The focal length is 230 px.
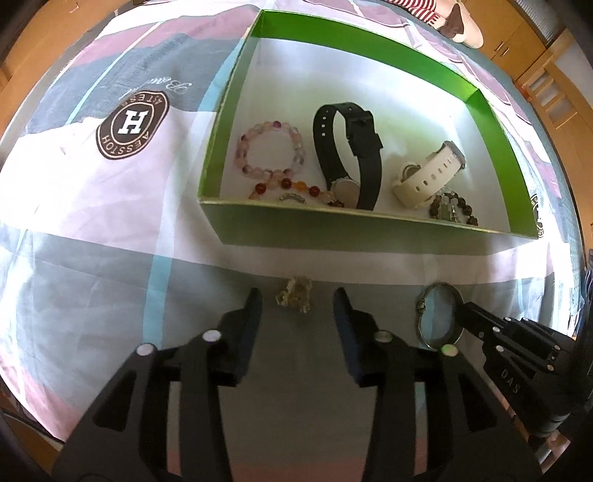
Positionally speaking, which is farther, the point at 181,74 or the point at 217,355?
the point at 181,74

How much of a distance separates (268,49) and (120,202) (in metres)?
0.203

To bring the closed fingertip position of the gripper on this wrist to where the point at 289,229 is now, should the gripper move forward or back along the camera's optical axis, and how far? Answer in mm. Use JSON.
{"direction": "back", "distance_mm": 20}

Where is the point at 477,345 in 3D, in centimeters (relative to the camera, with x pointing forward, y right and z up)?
(16.3, 19.3, -11.6)

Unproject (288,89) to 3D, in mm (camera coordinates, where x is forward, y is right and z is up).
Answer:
(193, -8, 145)

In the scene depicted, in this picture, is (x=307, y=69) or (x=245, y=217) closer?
(x=245, y=217)

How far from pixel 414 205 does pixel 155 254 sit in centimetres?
18.9

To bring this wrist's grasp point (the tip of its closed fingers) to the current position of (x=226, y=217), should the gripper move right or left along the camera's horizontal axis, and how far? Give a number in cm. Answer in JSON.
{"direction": "left", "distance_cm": 3.0}

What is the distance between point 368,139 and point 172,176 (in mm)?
140

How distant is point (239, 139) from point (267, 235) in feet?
0.301

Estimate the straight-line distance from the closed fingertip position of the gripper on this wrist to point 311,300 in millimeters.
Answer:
21

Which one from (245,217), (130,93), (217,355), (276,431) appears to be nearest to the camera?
(217,355)

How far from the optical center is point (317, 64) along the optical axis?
0.196 m

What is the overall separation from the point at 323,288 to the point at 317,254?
0.024 metres

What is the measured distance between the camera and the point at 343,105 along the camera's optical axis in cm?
12.3

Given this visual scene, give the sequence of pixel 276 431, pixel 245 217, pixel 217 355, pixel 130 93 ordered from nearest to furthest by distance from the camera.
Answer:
1. pixel 217 355
2. pixel 245 217
3. pixel 276 431
4. pixel 130 93

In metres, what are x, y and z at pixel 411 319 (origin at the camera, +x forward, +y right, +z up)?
(0.158, 0.092, -0.066)

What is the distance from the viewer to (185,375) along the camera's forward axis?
0.055 metres

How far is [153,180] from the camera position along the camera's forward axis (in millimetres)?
147

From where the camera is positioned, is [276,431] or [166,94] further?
[166,94]

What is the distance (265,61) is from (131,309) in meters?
0.262

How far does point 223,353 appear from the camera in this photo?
2.73 inches

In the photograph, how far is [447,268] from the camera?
0.177 m

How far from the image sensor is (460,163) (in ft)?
0.439

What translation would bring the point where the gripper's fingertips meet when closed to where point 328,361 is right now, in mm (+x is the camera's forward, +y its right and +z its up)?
(8, 22, -51)

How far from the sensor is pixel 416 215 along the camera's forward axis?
0.182 meters

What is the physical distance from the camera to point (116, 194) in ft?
0.453
